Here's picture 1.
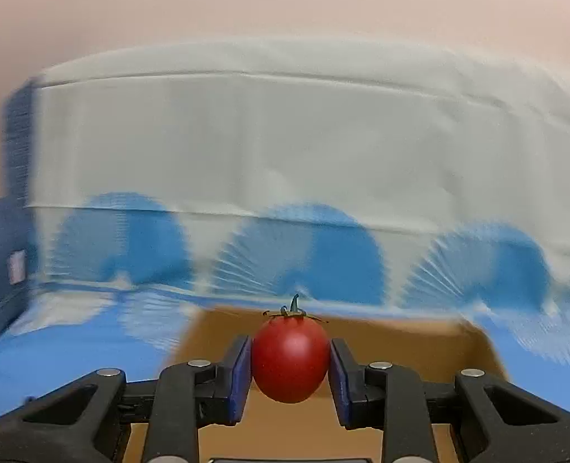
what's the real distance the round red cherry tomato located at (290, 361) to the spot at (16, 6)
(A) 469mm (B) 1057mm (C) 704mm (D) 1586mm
B
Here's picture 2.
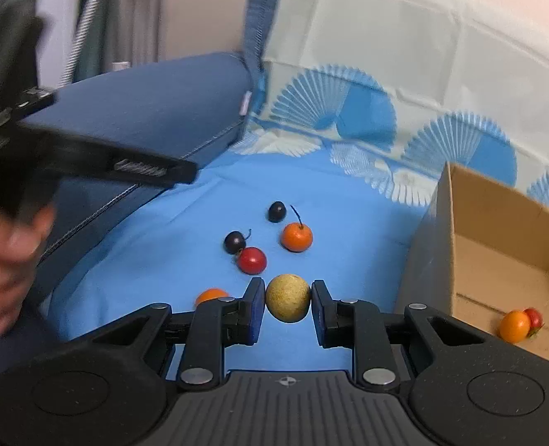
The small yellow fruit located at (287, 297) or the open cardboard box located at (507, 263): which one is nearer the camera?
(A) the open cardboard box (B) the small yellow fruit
B
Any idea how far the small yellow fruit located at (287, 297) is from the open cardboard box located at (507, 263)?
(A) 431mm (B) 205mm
A
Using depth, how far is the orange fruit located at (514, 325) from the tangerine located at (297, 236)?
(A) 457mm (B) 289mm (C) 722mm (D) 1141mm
B
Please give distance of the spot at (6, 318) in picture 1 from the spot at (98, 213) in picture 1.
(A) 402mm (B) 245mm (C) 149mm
B
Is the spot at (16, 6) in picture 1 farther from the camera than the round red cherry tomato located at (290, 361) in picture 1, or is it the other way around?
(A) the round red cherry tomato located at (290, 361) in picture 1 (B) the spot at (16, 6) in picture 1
B
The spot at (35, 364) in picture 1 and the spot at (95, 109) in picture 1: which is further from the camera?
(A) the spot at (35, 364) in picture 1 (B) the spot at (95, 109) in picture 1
B
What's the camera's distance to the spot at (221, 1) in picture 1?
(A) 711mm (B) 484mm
A
